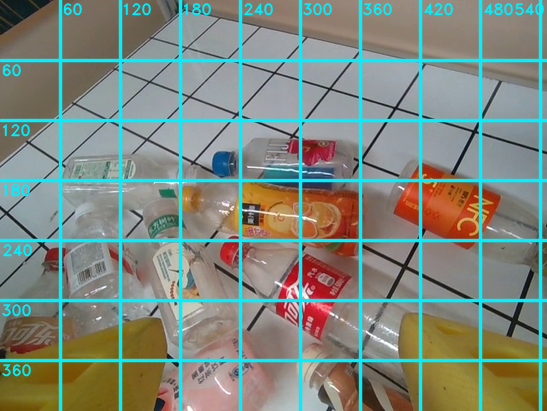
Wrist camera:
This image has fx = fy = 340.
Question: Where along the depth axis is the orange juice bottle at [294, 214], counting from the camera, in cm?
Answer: 32.5 cm.

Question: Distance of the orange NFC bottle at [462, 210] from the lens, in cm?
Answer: 29.6 cm.

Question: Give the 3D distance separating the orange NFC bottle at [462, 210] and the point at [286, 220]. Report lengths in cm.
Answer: 15.8 cm.

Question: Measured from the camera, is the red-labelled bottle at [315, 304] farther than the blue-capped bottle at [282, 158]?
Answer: No.

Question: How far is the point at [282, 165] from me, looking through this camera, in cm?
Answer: 37.0 cm.

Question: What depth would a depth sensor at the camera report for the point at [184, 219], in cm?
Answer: 40.9 cm.

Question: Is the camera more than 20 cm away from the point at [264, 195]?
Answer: Yes.

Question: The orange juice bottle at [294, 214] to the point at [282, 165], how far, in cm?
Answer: 7.1 cm.

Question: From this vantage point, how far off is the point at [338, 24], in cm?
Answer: 55.4 cm.

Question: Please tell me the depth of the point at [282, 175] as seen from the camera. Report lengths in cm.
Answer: 37.4 cm.

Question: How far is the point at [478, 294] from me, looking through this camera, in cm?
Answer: 31.1 cm.

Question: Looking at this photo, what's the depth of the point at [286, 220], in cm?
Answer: 32.7 cm.

